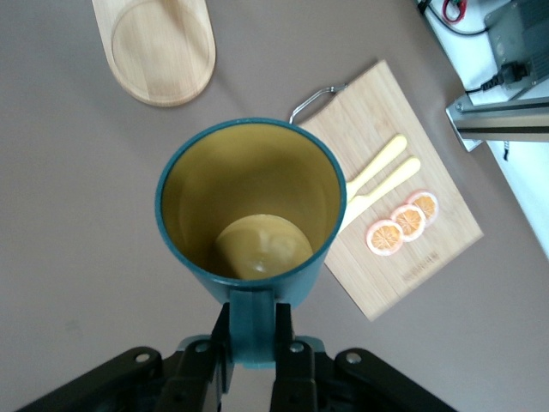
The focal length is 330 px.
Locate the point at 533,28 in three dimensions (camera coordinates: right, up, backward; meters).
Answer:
(0.349, 0.247, -0.452)

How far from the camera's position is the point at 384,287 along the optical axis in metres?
0.55

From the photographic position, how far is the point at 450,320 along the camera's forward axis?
0.60 meters

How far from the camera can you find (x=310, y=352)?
116mm

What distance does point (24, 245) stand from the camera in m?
0.46

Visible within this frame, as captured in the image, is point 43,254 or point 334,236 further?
point 43,254

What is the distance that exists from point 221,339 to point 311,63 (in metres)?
0.43

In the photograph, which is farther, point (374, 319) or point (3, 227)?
point (374, 319)

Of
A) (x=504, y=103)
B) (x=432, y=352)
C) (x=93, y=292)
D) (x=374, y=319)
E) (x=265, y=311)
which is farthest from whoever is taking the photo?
(x=432, y=352)

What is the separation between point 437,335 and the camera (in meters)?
0.60

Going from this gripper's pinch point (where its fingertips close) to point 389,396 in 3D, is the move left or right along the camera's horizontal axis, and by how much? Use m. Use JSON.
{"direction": "right", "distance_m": 0.042}

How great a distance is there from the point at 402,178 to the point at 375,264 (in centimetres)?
14.2

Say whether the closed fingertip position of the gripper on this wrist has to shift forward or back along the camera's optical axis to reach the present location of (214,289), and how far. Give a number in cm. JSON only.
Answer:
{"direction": "back", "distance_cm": 2.6}

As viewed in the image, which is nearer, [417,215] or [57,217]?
[57,217]

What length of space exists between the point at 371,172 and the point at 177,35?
32.0 centimetres

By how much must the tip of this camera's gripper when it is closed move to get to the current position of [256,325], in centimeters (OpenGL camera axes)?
(0.2, 1.8, 3.8)

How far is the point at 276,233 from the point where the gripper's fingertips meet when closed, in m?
0.08

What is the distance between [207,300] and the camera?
51.7 cm

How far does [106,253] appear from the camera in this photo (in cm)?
47.8

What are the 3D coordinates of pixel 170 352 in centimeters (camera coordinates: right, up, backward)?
(-17.0, -22.7, -52.7)

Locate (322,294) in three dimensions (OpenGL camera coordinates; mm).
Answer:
(75, -140, -547)

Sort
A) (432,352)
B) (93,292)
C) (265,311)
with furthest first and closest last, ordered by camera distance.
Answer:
1. (432,352)
2. (93,292)
3. (265,311)

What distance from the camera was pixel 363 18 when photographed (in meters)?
0.46

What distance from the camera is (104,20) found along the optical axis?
1.334ft

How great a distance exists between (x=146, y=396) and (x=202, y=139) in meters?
0.10

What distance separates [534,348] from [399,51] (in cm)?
62.3

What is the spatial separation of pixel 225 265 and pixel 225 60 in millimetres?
334
